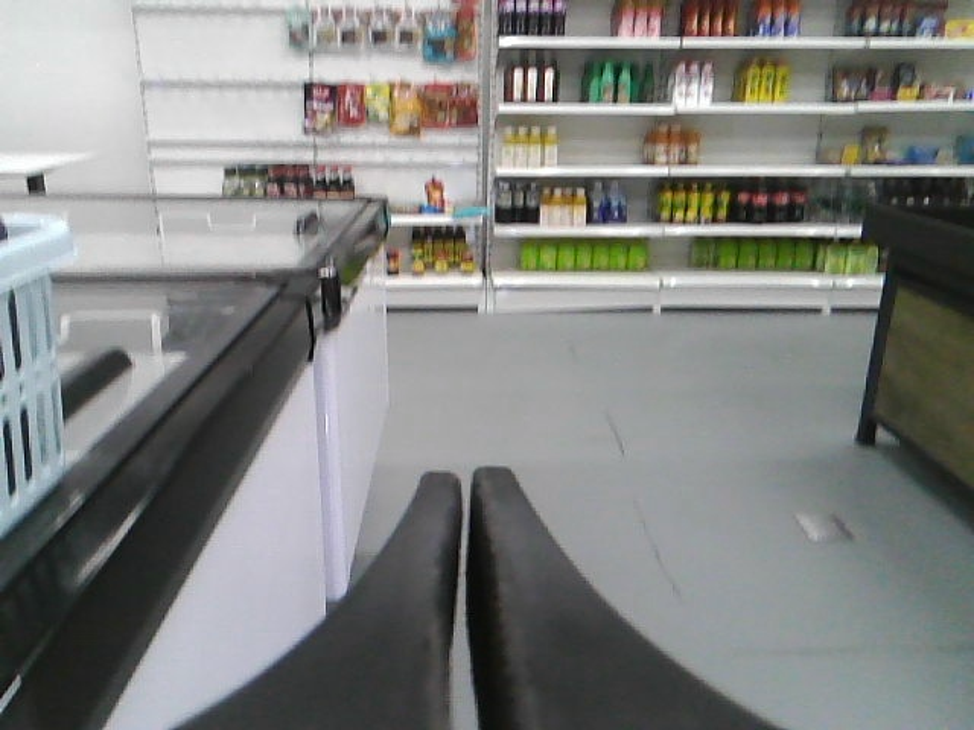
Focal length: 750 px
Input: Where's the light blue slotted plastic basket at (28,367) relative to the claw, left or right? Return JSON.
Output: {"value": "left"}
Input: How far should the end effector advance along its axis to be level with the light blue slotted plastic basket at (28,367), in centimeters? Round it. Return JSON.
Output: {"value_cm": 27}
